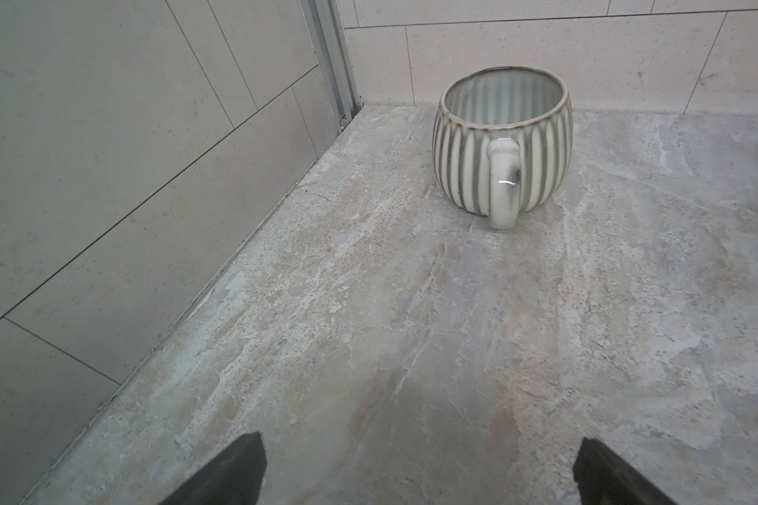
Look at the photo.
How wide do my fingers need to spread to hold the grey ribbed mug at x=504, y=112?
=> 3.6 inches.
